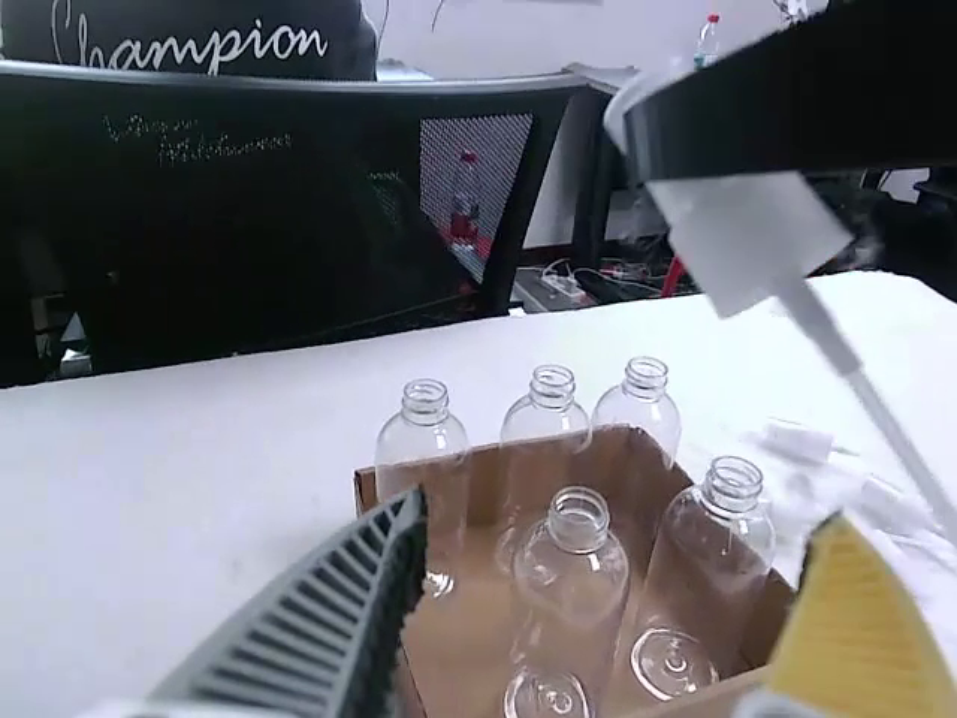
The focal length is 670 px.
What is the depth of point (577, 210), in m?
2.22
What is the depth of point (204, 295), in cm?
62.2
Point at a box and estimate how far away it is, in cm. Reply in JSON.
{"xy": [453, 673], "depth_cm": 28.8}
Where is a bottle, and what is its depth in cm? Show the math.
Location: (570, 569)
Opposite edges: (514, 600), (624, 607)
Size in pixels = √((624 − 514)² + (607 − 600)²) = 110 px
Real size ≈ 3.9 cm
Distance = focal length × real size ÷ size in pixels = 670 × 3.9 ÷ 110 = 23.8 cm
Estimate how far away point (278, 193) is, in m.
0.56
